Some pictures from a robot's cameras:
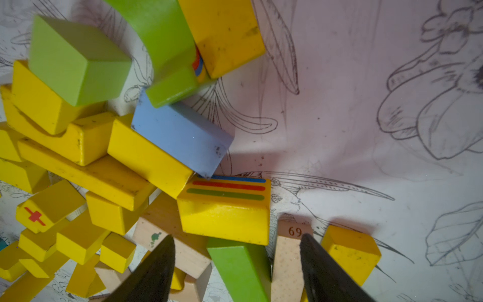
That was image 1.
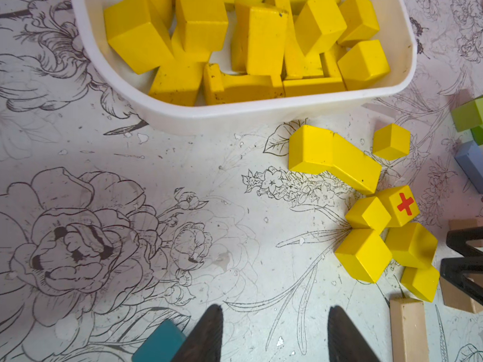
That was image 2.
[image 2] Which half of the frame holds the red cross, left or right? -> right
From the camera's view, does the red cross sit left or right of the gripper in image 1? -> left
